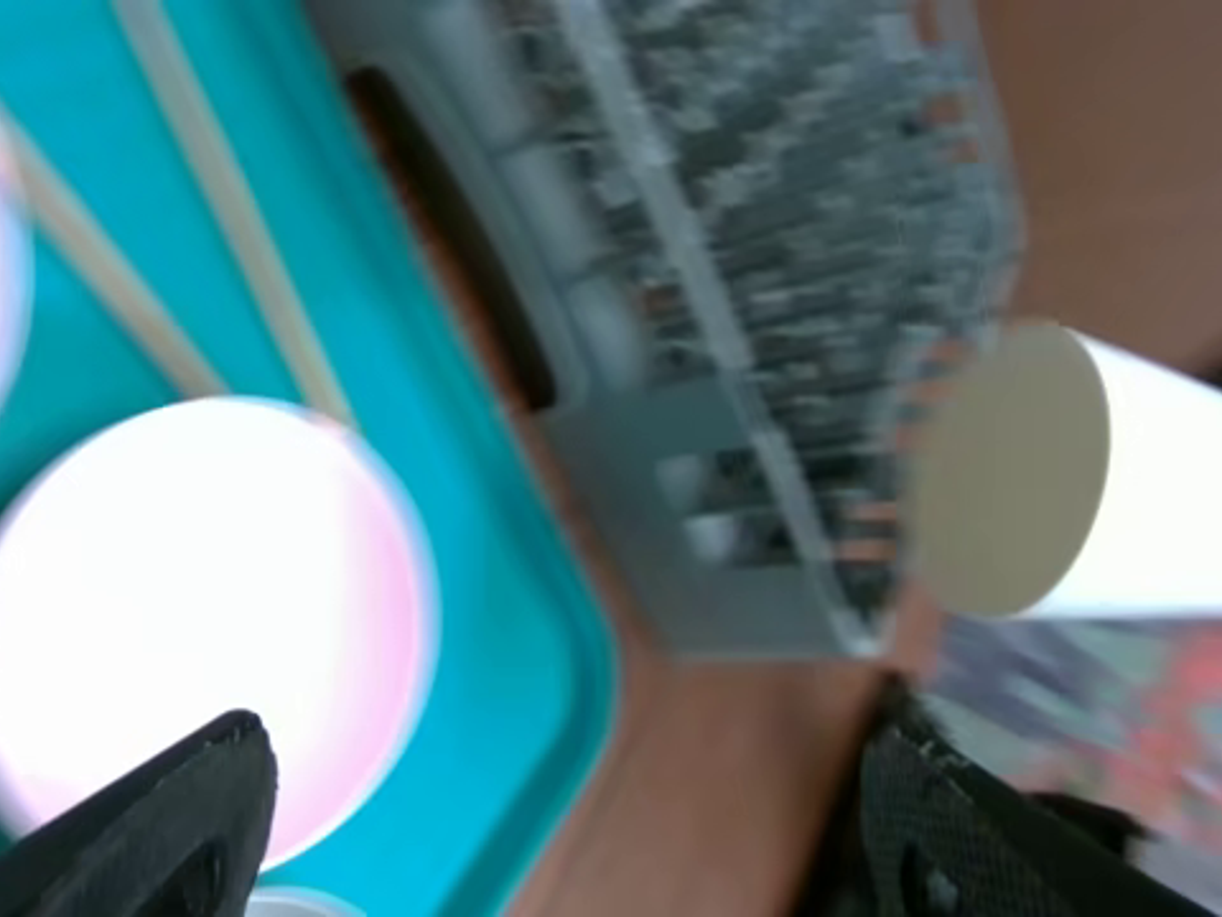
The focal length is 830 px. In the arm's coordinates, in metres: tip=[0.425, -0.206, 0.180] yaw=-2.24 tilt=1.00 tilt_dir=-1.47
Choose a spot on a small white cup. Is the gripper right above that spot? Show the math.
Small white cup: at (1098, 469)
Where the gripper would land: (60, 666)
Offset right in the picture ≈ 0.127 m
Offset up in the picture ≈ 0.046 m
Picture right, in the arm's axes = (cos(yaw), sin(yaw)) = (cos(-2.24), sin(-2.24)) = (-0.620, -0.784)
Picture up, in the arm's axes = (-sin(yaw), cos(yaw)) = (0.784, -0.620)
Move = offset right × picture right + offset up × picture up = 0.127 × (-0.620, -0.784) + 0.046 × (0.784, -0.620) = (-0.043, -0.128) m
New position = tip + move = (0.425, -0.206) + (-0.043, -0.128) = (0.382, -0.334) m
Distance to move = √((-0.043)² + (-0.128)²) = 0.135 m
Lined up (within 0.02 m)? 0.135 ≥ 0.02, so no
